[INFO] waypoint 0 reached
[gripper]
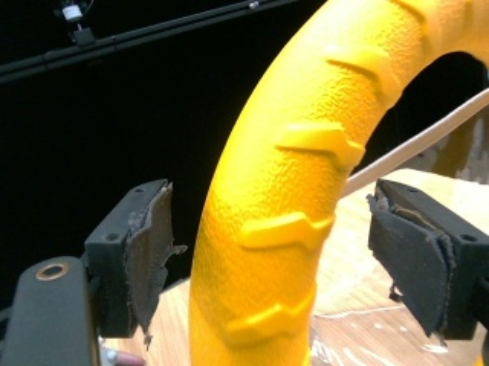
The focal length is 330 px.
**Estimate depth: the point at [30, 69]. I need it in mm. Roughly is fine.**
852 mm

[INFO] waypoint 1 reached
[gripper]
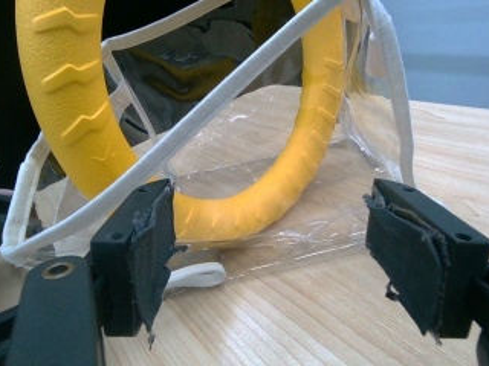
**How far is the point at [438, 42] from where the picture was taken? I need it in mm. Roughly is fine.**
1431 mm

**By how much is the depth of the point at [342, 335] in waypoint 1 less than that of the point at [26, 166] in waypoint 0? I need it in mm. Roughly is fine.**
742 mm

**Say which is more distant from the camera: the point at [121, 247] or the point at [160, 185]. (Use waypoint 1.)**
the point at [160, 185]

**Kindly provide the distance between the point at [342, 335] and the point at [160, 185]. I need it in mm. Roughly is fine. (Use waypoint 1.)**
165 mm

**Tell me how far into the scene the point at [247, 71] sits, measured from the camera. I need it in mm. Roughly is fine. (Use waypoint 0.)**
1118 mm

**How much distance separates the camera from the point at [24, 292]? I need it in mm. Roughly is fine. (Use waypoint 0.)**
62 mm

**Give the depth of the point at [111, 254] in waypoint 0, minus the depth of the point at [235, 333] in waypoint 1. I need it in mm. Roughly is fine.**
-154 mm

